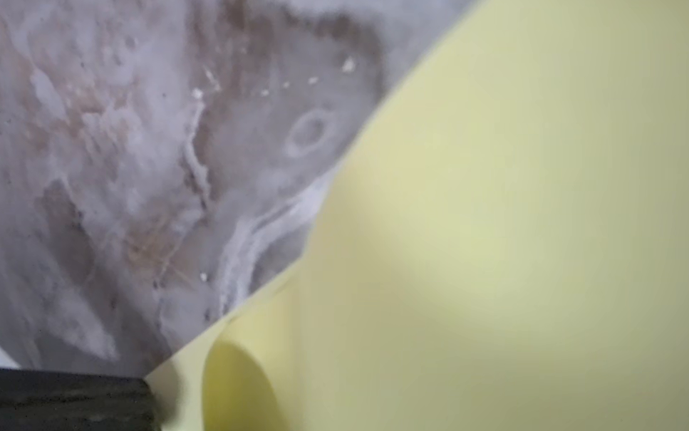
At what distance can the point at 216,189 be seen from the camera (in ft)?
0.27

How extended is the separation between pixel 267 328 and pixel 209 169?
1.09 inches

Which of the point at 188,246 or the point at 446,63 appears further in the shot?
the point at 188,246

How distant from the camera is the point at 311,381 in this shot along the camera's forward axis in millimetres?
80

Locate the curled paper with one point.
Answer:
[536,299]

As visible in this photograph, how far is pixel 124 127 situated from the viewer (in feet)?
0.28

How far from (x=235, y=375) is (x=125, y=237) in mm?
35

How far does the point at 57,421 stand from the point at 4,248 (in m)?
0.06

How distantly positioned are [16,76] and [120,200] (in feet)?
0.13

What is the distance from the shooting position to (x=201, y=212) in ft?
0.28

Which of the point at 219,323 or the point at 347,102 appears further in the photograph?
the point at 219,323

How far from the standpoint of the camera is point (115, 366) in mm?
107

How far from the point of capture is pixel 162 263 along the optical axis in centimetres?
9.2

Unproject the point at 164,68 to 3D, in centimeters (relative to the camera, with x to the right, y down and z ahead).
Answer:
(-3.2, -2.4, 7.9)

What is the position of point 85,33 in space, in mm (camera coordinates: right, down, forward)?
(-51, -34, 85)

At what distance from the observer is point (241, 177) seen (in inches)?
3.11

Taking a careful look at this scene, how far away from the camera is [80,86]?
0.291 ft
